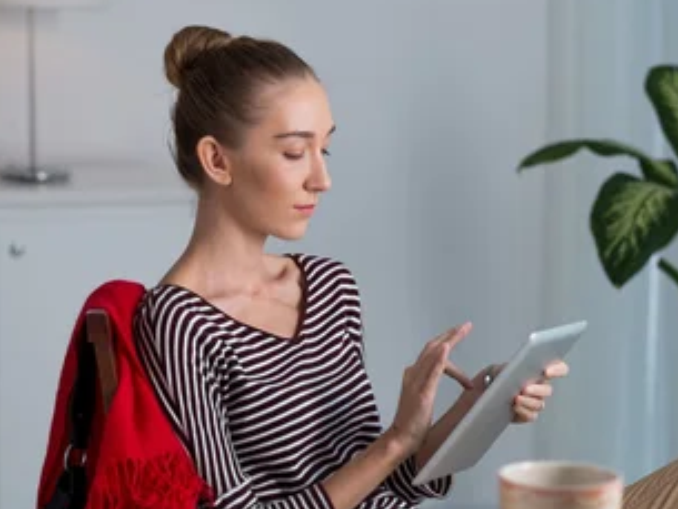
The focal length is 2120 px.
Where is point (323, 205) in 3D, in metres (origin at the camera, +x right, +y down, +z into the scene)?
(-0.03, -0.11, 4.61)

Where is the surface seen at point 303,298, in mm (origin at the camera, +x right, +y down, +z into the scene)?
(-45, 56, 2661)

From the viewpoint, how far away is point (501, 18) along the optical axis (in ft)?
15.4

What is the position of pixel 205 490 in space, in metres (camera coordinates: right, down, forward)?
(-0.15, 0.26, 2.36)

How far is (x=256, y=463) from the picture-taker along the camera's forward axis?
98.2 inches

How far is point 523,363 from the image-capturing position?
218 cm

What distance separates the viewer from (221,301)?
8.47ft

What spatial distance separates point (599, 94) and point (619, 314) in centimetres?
49

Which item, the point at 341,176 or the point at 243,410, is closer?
the point at 243,410

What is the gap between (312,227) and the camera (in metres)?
4.62

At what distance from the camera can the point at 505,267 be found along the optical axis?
4.76m

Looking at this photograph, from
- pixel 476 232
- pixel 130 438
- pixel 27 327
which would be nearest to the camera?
pixel 130 438

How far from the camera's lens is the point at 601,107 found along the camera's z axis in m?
4.68

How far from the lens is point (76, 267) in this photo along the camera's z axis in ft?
13.1

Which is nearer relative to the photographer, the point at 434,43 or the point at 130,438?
the point at 130,438

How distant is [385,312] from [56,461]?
90.9 inches

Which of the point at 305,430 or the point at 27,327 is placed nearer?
the point at 305,430

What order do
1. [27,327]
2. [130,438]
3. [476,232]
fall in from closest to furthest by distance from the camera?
[130,438] < [27,327] < [476,232]

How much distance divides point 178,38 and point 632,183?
1591mm

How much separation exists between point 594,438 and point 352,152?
83 cm

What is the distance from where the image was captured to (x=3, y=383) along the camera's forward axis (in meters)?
4.00

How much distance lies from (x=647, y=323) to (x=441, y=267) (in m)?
0.47

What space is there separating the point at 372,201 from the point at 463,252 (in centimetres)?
24
